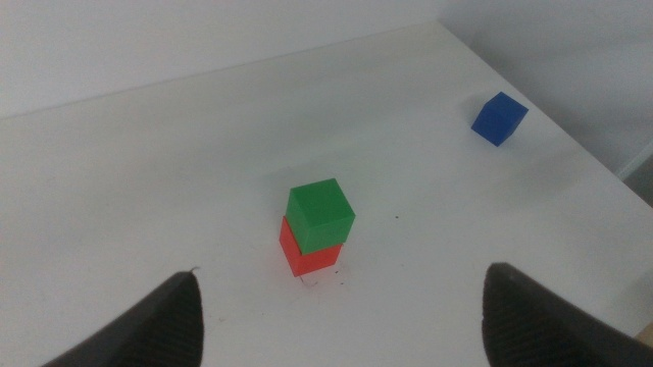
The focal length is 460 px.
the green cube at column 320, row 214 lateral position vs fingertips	Left 9 millimeters.
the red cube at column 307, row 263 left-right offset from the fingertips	Left 24 millimeters.
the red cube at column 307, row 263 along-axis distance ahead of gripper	334 millimeters.
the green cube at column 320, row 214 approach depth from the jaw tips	307 millimeters.
